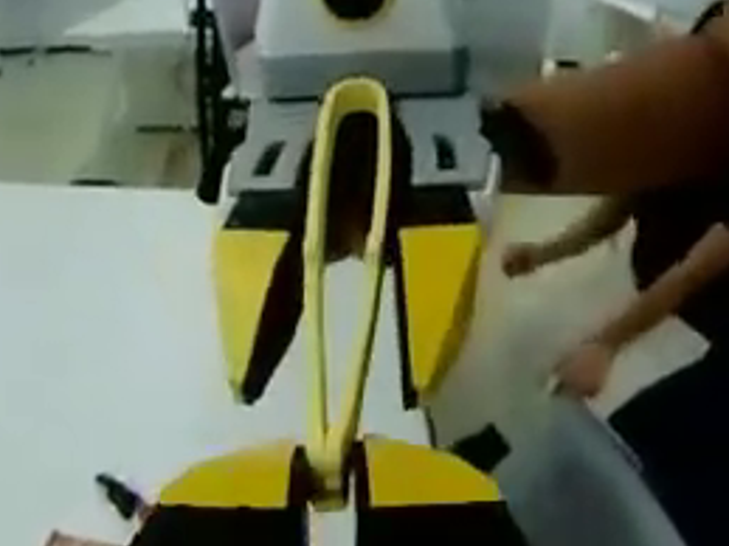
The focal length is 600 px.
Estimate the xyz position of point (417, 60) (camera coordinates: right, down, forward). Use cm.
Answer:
(2.0, -7.6, 20.5)

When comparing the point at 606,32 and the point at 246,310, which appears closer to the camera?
the point at 246,310

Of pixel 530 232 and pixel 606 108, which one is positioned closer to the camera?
pixel 606 108

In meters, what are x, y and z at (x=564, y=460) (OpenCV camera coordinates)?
(0.148, 0.141, 0.410)

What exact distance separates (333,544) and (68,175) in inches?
100.90

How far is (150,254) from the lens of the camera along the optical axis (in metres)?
0.82

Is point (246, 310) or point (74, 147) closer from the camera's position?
point (246, 310)

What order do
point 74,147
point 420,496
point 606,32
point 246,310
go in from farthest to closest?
point 606,32
point 74,147
point 246,310
point 420,496

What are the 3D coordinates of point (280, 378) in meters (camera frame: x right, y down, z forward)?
(-0.091, 0.117, 0.646)

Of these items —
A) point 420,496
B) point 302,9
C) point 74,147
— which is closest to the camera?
point 420,496

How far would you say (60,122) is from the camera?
10.170 feet

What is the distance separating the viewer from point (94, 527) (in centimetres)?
45.8

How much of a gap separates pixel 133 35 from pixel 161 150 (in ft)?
2.87

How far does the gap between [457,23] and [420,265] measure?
10.1 centimetres

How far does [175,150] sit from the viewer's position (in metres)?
2.84

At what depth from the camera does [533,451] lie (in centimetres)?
44.1

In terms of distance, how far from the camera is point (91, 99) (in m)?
3.44

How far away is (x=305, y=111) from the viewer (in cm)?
21.4

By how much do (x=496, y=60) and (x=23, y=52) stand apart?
384.7cm

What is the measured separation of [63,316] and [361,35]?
2.079 feet

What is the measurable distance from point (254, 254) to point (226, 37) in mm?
911

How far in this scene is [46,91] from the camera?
3533mm

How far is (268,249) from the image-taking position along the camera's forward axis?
165mm
